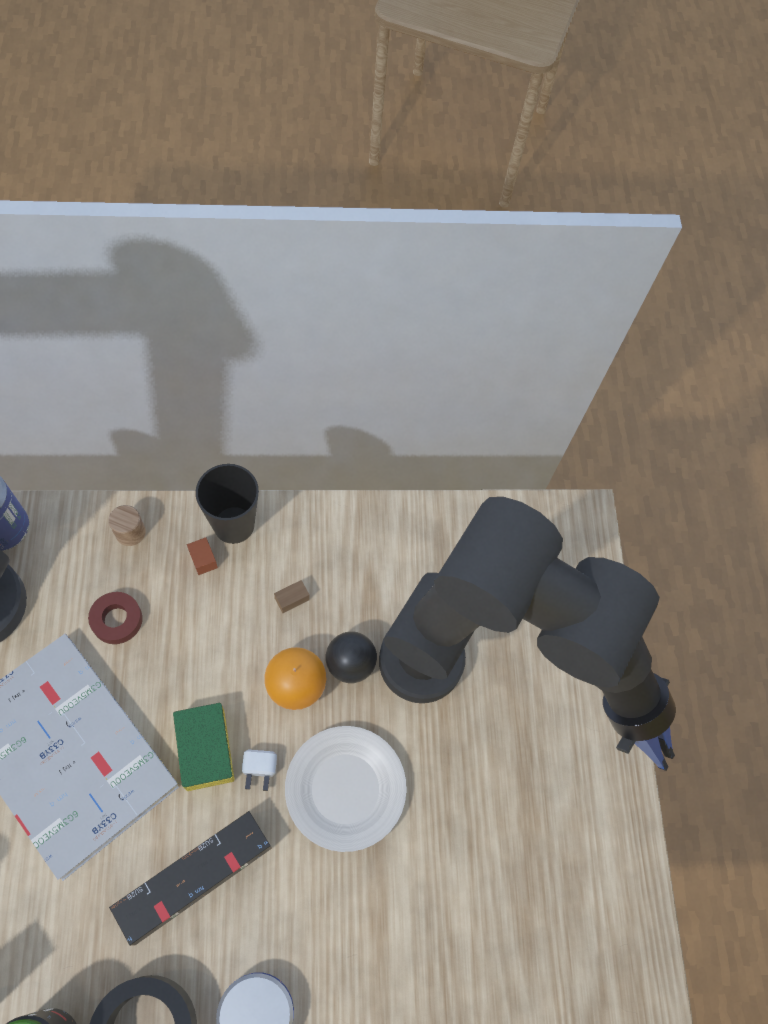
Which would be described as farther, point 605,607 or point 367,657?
point 367,657

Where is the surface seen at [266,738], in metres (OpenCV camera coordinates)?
(-0.150, 0.289, 1.174)

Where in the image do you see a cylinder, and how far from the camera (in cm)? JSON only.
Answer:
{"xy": [127, 525], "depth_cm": 123.0}

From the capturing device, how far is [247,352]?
133.5 centimetres

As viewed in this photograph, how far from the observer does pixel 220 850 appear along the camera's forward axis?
1.079 metres

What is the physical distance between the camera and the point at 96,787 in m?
1.113

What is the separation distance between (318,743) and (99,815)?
27.4cm

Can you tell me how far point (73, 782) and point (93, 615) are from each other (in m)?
0.213

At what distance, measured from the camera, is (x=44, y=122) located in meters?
2.531

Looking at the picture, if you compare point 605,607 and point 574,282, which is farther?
point 574,282

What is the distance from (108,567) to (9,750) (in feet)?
0.870

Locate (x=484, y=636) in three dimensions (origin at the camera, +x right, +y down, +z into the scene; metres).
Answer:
(0.137, 0.169, 1.249)

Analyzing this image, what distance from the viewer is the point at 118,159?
98.19 inches

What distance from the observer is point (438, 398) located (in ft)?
4.821

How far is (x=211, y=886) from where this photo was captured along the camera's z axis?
3.486 ft

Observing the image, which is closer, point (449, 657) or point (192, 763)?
point (449, 657)

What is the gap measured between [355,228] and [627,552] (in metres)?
1.247

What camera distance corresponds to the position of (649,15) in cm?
287.8
